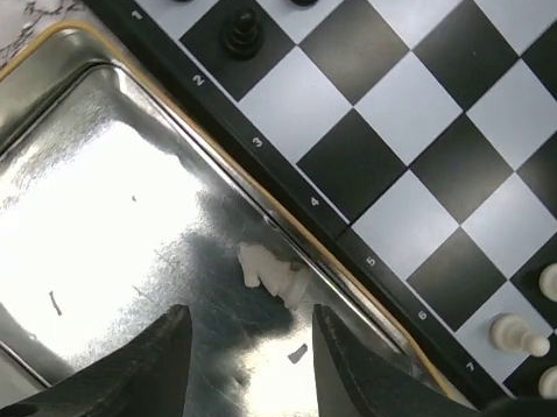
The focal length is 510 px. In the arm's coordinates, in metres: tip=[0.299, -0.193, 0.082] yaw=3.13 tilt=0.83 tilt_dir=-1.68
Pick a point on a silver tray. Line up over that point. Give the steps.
Silver tray: at (65, 217)
Spot straight below the gripper: (239, 289)
Error right in the picture ≈ -0.068 m
Error up in the picture ≈ 0.029 m
Picture right, in the arm's axes = (cos(yaw), sin(yaw)) = (cos(3.13), sin(3.13)) = (-1.000, 0.012)
Picture up, in the arm's axes = (-sin(yaw), cos(yaw)) = (-0.012, -1.000)
Move = error right × picture right + error up × picture up = -0.068 × (-1.000, 0.012) + 0.029 × (-0.012, -1.000) = (0.068, -0.030) m
Target = tip + move = (0.299, -0.193) + (0.068, -0.030) = (0.367, -0.223) m
Distance to move = √(0.068² + (-0.030)²) = 0.074 m
Already lined up (within 0.02 m)? 0.074 ≥ 0.02, so no
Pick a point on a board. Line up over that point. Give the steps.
Board: at (453, 108)
Spot straight below the gripper: (239, 289)
Error right in the picture ≈ 0.084 m
Error up in the picture ≈ 0.072 m
Picture right, in the arm's axes = (cos(yaw), sin(yaw)) = (cos(3.13), sin(3.13)) = (-1.000, 0.012)
Picture up, in the arm's axes = (-sin(yaw), cos(yaw)) = (-0.012, -1.000)
Move = error right × picture right + error up × picture up = 0.084 × (-1.000, 0.012) + 0.072 × (-0.012, -1.000) = (-0.085, -0.071) m
Target = tip + move = (0.299, -0.193) + (-0.085, -0.071) = (0.214, -0.264) m
Distance to move = √((-0.085)² + (-0.071)²) = 0.111 m
Already lined up (within 0.02 m)? 0.111 ≥ 0.02, so no
